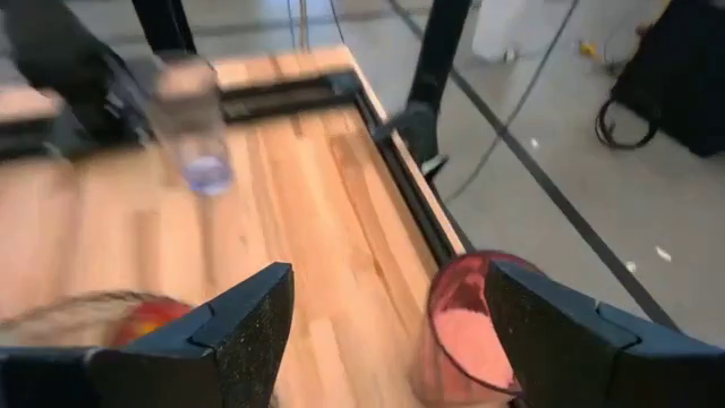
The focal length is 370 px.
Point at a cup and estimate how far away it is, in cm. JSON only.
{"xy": [185, 109], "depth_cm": 37.8}
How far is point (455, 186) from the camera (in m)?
1.56
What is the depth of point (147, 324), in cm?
27.4
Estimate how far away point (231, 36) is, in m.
2.25
